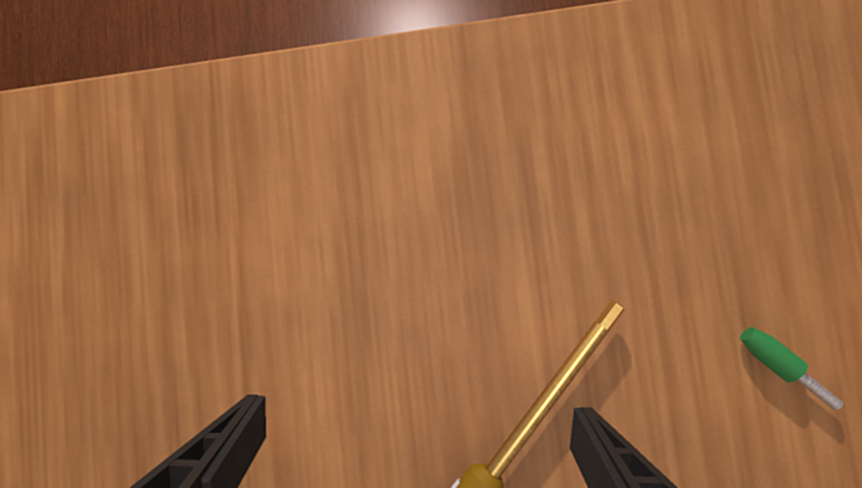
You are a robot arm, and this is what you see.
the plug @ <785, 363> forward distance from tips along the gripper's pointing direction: 4 cm
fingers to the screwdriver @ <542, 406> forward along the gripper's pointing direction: 4 cm
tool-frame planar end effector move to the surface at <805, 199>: 14 cm right, 5 cm up
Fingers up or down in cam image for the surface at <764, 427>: down
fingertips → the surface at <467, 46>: 14 cm
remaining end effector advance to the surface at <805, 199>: 7 cm
